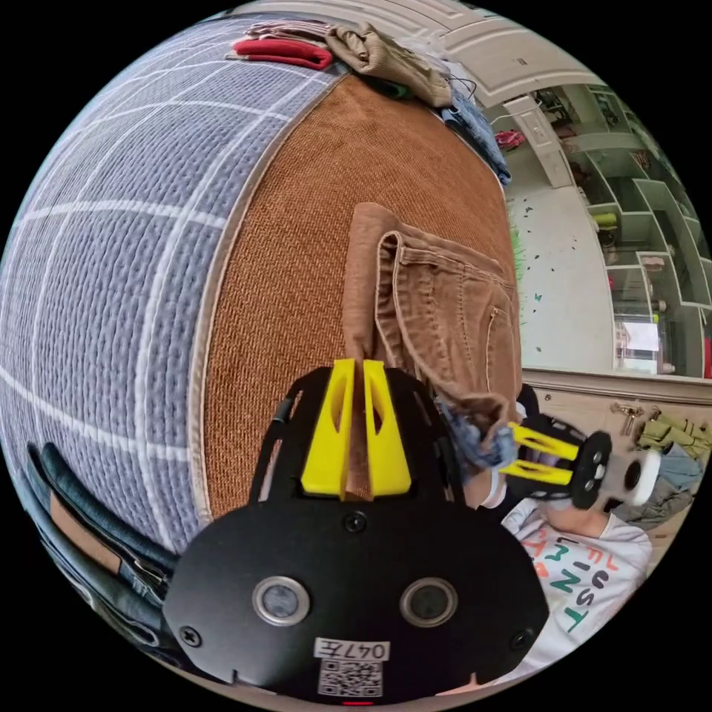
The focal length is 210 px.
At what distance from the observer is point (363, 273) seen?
397 mm

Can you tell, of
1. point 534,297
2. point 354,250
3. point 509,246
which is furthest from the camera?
point 534,297

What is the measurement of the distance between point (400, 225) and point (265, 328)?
0.401 metres

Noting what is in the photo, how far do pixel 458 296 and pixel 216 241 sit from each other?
0.595 meters

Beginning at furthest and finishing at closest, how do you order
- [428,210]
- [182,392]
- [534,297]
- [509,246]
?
[534,297] > [509,246] > [428,210] > [182,392]

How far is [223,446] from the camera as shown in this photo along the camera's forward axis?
0.302 meters

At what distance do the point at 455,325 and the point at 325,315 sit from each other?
35.4 cm

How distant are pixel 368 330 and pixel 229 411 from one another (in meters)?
0.299

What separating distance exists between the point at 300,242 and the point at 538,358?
3.167m

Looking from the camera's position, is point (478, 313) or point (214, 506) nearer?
point (214, 506)

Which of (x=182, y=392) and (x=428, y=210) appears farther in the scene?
(x=428, y=210)

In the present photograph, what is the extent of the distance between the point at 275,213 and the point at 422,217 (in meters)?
0.457

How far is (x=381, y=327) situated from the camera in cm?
41.5

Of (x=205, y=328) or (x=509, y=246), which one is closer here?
(x=205, y=328)

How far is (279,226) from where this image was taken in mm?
339

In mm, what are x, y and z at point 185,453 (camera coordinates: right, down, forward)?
(-295, 155, 262)

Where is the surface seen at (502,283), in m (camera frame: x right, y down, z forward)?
(0.563, -0.307, 0.666)

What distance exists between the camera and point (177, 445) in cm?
25.7

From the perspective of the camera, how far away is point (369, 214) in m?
0.392

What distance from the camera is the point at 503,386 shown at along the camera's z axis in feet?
2.249

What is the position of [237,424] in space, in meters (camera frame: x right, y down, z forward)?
(-0.208, 0.107, 0.317)

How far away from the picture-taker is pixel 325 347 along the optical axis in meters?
0.401

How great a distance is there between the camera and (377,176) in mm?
460
